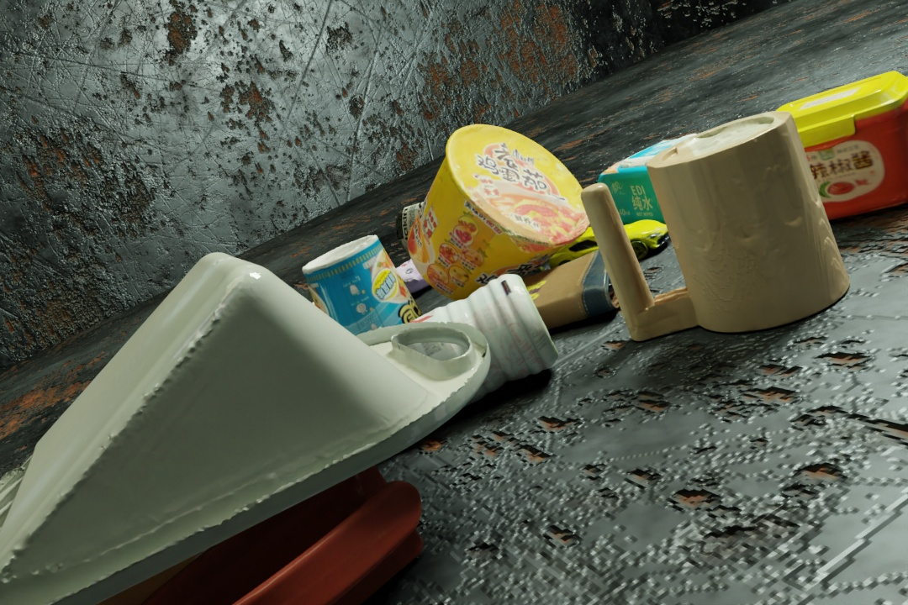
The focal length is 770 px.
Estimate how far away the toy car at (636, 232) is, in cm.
67.1
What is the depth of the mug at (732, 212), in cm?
45.6
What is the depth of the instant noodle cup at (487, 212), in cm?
67.7
